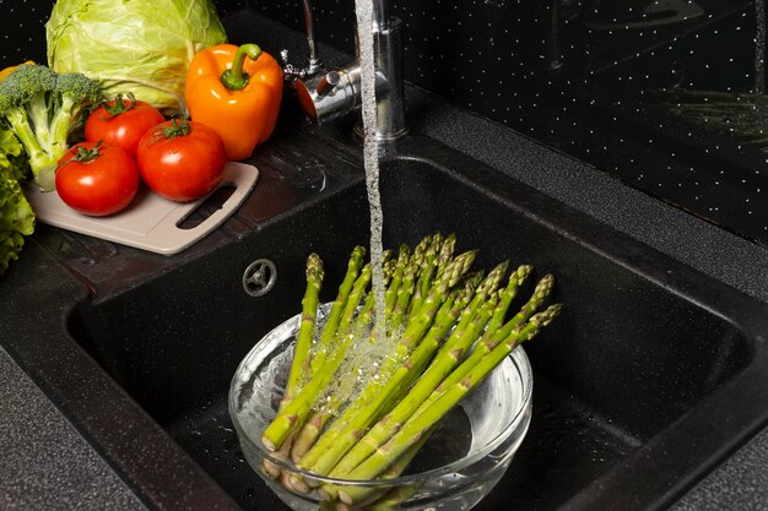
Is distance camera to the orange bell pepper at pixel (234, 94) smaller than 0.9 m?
nope
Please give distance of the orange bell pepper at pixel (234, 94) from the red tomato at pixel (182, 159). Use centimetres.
around 8.9 cm
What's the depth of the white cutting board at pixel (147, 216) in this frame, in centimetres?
around 117.2 cm
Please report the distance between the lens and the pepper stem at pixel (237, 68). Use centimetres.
around 120.6 cm
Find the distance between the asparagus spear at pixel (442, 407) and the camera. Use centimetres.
around 101.5 cm
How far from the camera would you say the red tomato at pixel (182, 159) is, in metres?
around 1.147 m
